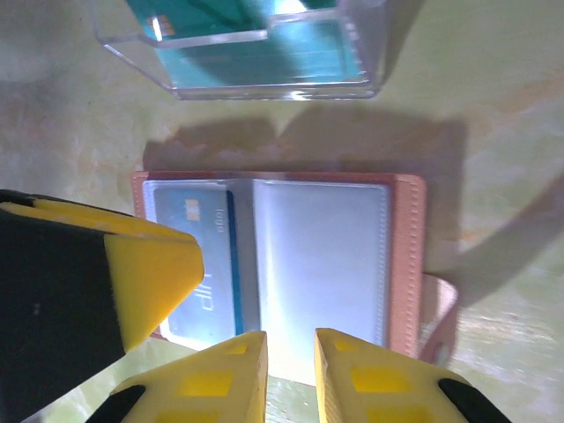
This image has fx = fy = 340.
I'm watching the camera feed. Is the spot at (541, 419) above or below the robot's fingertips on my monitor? The spot at (541, 419) appears below the robot's fingertips in the 2D image.
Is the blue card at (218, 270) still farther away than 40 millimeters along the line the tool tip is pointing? yes
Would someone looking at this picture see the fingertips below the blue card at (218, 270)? Yes.
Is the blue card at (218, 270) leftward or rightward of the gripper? Left, as far as I can tell.
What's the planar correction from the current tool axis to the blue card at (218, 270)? Shift 35 millimeters left and 26 millimeters down.
